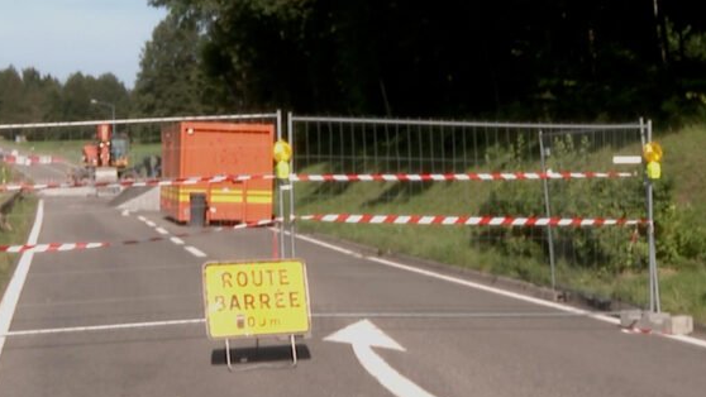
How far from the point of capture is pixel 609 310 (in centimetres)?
1287

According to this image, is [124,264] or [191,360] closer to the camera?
[191,360]

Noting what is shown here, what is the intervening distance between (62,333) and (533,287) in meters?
5.70

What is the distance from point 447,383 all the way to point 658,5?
20.0 m

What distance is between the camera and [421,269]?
59.6 feet

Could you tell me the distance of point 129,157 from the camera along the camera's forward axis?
22287mm

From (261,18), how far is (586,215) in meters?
33.7

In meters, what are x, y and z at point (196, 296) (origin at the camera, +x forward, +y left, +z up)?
(15.07, 1.91, -1.20)

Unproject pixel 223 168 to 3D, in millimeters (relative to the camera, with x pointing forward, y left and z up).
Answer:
(29621, 3131, 720)

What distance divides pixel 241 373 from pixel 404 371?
128cm

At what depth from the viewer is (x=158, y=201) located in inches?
1610

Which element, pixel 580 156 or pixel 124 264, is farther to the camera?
pixel 124 264

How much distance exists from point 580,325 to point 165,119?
6.50m

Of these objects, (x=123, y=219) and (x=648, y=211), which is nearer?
(x=648, y=211)

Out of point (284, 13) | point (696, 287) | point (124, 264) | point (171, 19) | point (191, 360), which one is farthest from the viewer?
point (171, 19)

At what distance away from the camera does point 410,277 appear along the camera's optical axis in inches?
667

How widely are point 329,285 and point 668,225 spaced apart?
4313 mm

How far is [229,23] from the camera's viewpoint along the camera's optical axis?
49.9 metres

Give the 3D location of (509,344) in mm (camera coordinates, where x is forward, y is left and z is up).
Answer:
(10737, -1360, -1269)

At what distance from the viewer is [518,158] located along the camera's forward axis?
54.1 ft

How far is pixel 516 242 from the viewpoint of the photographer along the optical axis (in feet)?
53.9

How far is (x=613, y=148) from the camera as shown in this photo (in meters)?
14.4

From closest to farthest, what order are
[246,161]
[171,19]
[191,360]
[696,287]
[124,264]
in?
[191,360], [696,287], [124,264], [246,161], [171,19]
